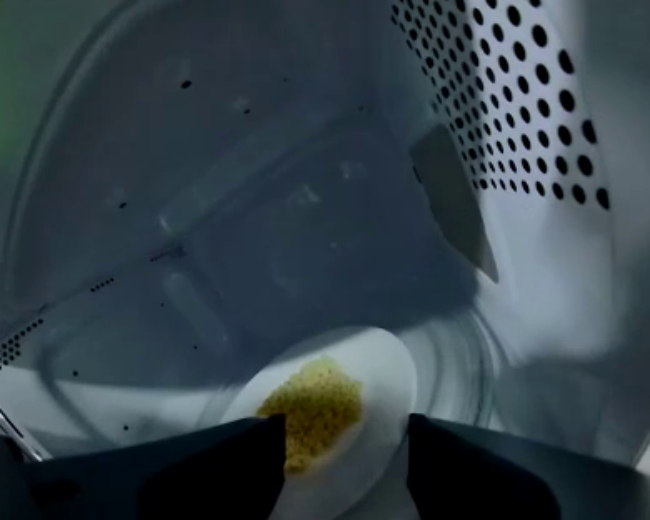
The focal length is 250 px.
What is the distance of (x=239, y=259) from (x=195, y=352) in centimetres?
12.6

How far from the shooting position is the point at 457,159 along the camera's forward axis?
80 mm

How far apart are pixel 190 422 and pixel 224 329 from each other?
130 millimetres

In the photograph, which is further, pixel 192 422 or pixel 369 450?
pixel 192 422

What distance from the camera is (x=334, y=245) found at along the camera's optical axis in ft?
0.903

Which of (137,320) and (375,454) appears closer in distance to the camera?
(375,454)

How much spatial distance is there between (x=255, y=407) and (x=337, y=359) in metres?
0.068

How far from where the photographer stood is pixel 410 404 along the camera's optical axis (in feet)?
0.338

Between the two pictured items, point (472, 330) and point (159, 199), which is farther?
point (159, 199)

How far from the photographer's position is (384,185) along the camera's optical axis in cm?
24.2

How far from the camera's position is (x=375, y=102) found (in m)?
0.189

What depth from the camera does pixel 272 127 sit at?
191 millimetres

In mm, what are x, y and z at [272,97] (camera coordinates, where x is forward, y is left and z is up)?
(155, 36, 108)

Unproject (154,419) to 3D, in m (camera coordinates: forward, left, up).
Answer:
(0.193, 0.171, -0.148)

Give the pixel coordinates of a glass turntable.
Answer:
(459,354)

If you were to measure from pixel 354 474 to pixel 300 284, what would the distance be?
0.224 meters

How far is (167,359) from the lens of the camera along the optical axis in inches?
9.73

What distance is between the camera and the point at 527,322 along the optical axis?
68 mm
